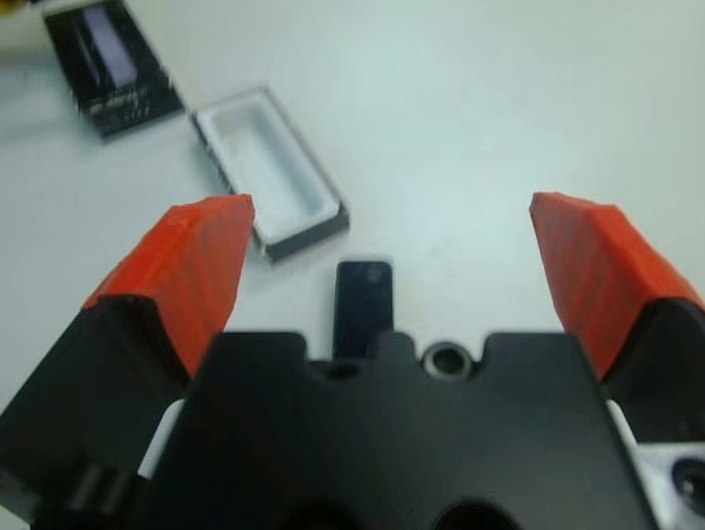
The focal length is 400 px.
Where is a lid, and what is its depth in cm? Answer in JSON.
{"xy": [108, 63], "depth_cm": 23.7}
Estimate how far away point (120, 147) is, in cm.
23.8
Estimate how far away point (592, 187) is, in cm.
24.3
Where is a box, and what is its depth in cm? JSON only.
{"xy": [266, 173], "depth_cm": 23.2}
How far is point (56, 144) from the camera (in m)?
0.235
